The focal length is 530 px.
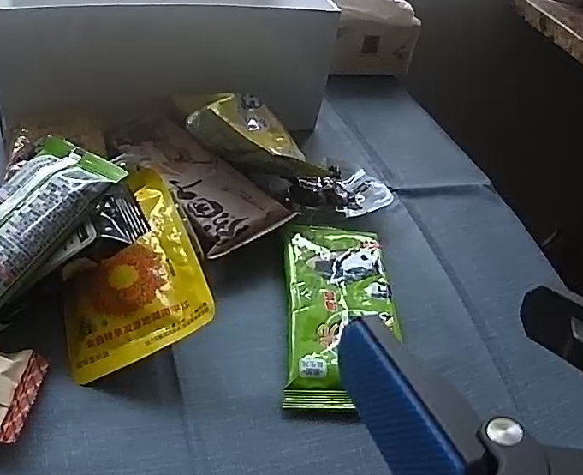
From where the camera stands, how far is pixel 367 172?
463 millimetres

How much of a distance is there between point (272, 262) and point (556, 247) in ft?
3.91

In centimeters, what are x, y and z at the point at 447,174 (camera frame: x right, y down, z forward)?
(15.3, -5.5, 49.2)

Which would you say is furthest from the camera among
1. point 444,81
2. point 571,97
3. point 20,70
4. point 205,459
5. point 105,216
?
point 571,97

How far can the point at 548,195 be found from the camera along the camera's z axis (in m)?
1.12

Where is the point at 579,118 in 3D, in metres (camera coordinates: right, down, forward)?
(0.625, -0.212, 0.974)

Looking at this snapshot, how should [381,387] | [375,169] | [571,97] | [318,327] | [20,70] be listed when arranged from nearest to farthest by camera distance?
[381,387], [318,327], [20,70], [375,169], [571,97]

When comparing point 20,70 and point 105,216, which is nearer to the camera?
point 105,216

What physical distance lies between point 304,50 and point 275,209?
15.7cm

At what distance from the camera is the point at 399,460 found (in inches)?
3.80

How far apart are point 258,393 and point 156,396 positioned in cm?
5.6

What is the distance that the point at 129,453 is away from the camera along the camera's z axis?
0.24 m

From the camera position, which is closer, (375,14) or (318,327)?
(318,327)

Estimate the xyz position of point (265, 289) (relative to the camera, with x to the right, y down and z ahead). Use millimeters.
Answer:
(-16, 34, 344)

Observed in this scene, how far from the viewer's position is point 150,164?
14.61 inches

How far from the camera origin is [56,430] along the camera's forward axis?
23.9cm

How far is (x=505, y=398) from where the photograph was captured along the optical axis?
0.32m

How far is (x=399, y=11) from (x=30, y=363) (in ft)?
1.72

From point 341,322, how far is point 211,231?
0.10 m

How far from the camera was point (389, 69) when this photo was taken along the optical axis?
0.62 meters

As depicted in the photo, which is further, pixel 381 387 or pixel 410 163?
pixel 410 163

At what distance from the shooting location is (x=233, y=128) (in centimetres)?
34.1

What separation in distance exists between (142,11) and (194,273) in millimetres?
205
